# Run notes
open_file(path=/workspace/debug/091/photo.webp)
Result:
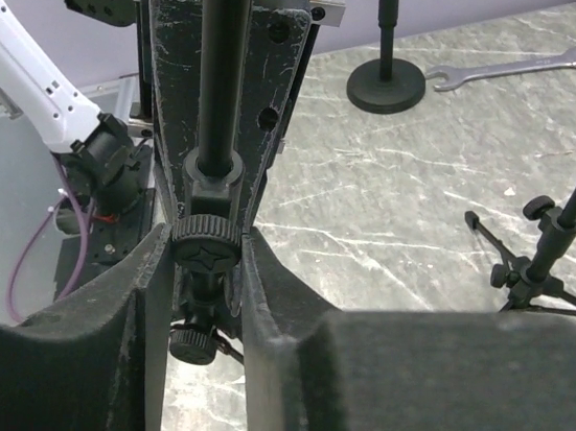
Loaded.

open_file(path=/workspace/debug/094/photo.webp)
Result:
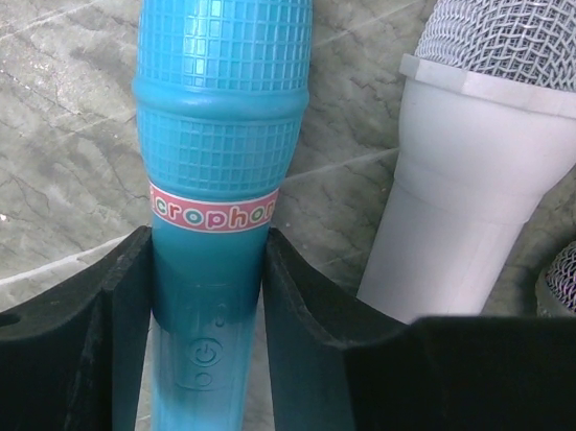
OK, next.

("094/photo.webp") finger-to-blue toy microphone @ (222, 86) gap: 64 millimeters
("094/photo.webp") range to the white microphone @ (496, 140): 102 millimeters
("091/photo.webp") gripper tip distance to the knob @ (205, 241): 17 millimeters
